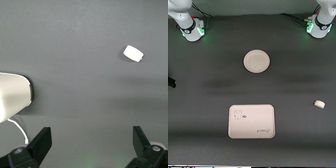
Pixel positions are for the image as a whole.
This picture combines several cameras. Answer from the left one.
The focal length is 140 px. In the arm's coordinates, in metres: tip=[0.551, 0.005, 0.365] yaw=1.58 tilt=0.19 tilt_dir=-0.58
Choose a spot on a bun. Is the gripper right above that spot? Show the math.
Bun: at (133, 53)
Spot straight below the gripper: (108, 75)
Error right in the picture ≈ 0.085 m
Error up in the picture ≈ 0.080 m
Picture right, in the arm's axes = (cos(yaw), sin(yaw)) = (cos(1.58), sin(1.58)) = (-0.009, 1.000)
Picture up, in the arm's axes = (-sin(yaw), cos(yaw)) = (-1.000, -0.009)
Move = error right × picture right + error up × picture up = 0.085 × (-0.009, 1.000) + 0.080 × (-1.000, -0.009) = (-0.081, 0.084) m
Goal = tip + move = (0.551, 0.005) + (-0.081, 0.084) = (0.470, 0.089) m
Length of the move = √((-0.081)² + 0.084²) = 0.117 m
Lined up (within 0.02 m)? 0.117 ≥ 0.02, so no
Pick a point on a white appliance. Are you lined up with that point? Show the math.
White appliance: at (6, 97)
Spot straight below the gripper: (108, 75)
Error right in the picture ≈ -0.305 m
Error up in the picture ≈ -0.042 m
Picture right, in the arm's axes = (cos(yaw), sin(yaw)) = (cos(1.58), sin(1.58)) = (-0.009, 1.000)
Picture up, in the arm's axes = (-sin(yaw), cos(yaw)) = (-1.000, -0.009)
Move = error right × picture right + error up × picture up = -0.305 × (-0.009, 1.000) + (-0.042) × (-1.000, -0.009) = (0.045, -0.305) m
Goal = tip + move = (0.551, 0.005) + (0.045, -0.305) = (0.596, -0.300) m
Length of the move = √(0.045² + (-0.305)²) = 0.308 m
Lined up (within 0.02 m)? 0.308 ≥ 0.02, so no
